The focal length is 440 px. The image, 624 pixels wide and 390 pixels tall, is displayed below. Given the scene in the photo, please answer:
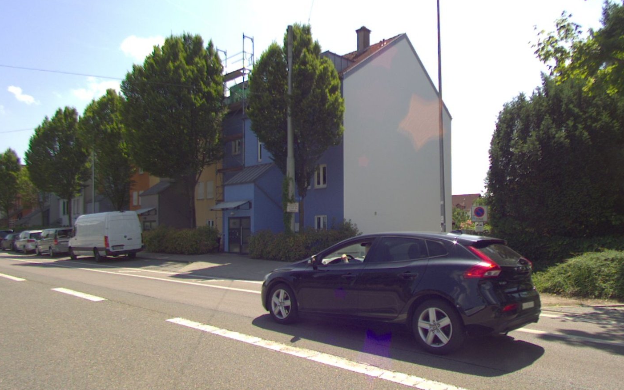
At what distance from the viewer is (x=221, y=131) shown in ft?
95.5

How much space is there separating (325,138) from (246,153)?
8683mm

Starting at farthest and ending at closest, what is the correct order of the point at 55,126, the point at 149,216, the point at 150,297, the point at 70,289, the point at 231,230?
the point at 55,126 > the point at 149,216 > the point at 231,230 > the point at 70,289 > the point at 150,297

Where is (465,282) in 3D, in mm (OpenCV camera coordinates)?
(1669, 921, 4662)

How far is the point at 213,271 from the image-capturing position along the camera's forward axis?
18416mm

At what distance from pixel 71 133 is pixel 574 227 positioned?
43.6 m

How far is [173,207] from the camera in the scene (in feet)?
109

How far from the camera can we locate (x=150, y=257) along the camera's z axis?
86.5 feet

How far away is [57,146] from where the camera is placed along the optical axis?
4353cm

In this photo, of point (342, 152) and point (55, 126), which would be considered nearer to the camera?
point (342, 152)

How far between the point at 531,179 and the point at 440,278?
10839mm

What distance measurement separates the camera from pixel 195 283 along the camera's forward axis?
13.6m

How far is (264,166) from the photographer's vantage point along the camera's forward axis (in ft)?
85.5

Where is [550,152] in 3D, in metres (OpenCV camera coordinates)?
(7.57, -1.31, 13.63)

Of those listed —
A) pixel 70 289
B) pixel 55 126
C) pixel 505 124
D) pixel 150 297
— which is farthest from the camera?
pixel 55 126

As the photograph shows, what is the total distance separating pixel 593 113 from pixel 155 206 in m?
27.9

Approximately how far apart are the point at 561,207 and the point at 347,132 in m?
12.3

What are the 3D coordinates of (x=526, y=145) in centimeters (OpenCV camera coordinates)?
(675, -153, 1356)

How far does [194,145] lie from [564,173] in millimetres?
19894

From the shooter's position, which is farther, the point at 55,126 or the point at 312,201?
the point at 55,126

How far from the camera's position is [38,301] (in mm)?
9623

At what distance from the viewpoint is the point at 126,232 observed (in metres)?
24.6
